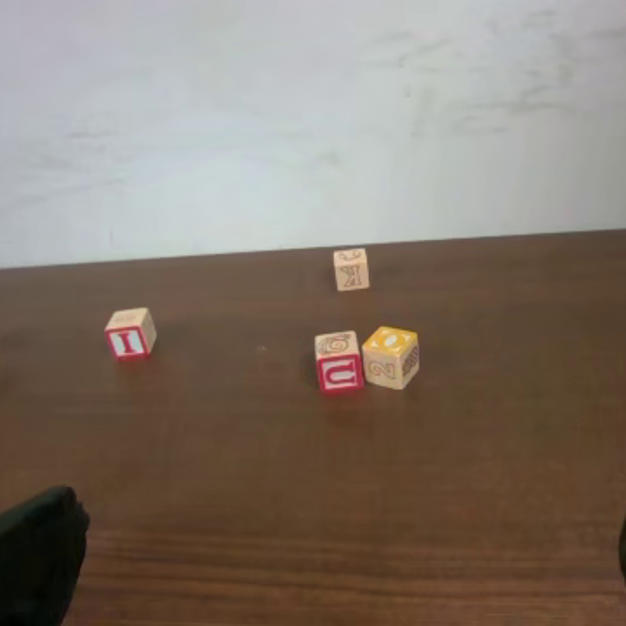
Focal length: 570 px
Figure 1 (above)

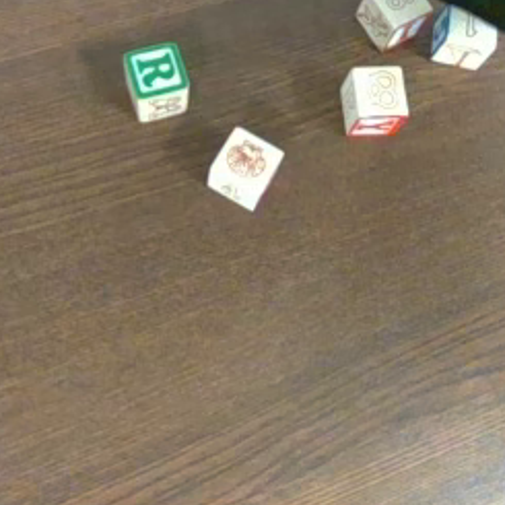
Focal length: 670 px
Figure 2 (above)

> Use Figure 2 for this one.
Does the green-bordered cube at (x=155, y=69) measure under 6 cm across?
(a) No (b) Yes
b
